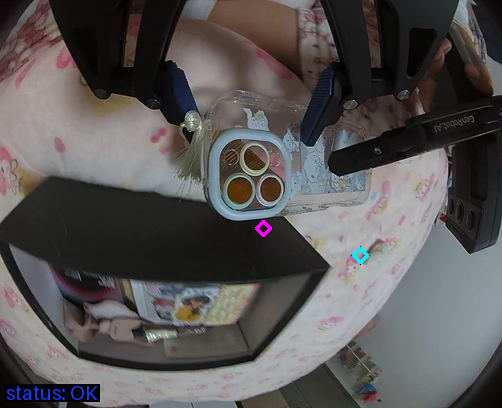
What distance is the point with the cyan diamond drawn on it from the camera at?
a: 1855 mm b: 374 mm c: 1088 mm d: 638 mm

b

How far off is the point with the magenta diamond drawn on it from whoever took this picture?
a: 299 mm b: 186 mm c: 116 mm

b

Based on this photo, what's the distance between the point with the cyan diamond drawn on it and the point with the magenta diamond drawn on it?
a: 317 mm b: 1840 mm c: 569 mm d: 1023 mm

a

